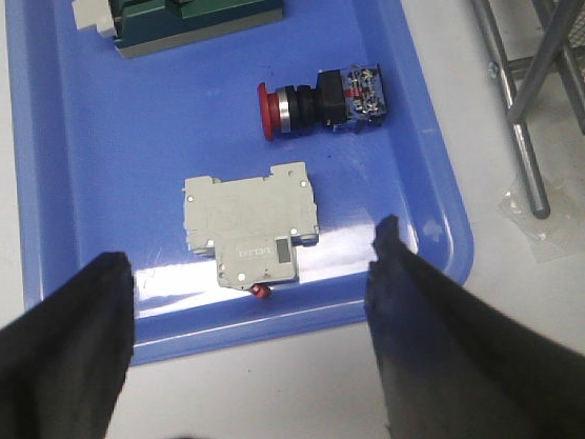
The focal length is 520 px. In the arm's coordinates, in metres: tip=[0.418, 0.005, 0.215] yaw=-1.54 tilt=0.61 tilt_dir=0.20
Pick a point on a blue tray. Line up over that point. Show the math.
Blue tray: pixel (416, 166)
Spot straight below the gripper: (274, 303)
Offset right in the image ≈ 0.083 m
Offset up in the image ≈ 0.080 m
Image right, in the arm's axes = (cos(yaw), sin(yaw)) = (cos(-1.54), sin(-1.54)) = (0.031, -1.000)
Image up, in the arm's axes = (-sin(yaw), cos(yaw)) = (1.000, 0.031)
Move = offset right * image right + offset up * image up = 0.083 * (0.031, -1.000) + 0.080 * (1.000, 0.031) = (0.083, -0.081) m
Goal = tip + move = (0.418, 0.005) + (0.083, -0.081) = (0.501, -0.076) m
Length of the move = sqrt(0.083^2 + (-0.081)^2) = 0.116 m
Lined up already (within 0.02 m)? 0.116 >= 0.02, so no
